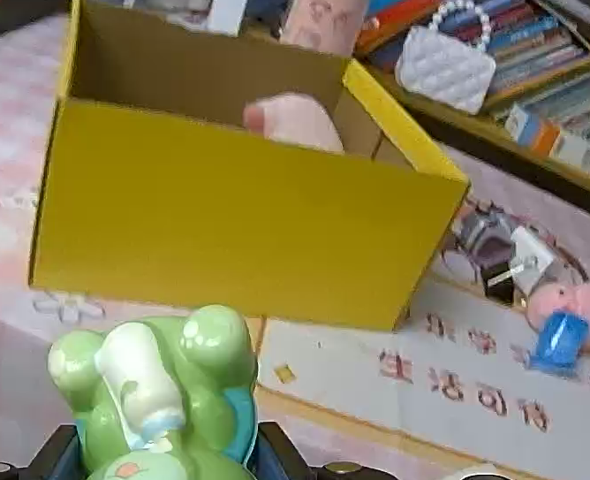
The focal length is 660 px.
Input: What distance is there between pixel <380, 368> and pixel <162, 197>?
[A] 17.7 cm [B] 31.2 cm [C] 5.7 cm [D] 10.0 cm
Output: A
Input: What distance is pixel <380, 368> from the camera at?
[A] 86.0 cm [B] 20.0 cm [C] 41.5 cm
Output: C
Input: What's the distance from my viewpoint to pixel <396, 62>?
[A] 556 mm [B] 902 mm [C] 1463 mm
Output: B
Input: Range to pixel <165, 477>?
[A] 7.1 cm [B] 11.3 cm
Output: B
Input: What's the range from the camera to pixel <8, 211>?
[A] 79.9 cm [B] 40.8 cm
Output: B
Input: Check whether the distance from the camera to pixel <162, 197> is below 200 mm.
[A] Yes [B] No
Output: B
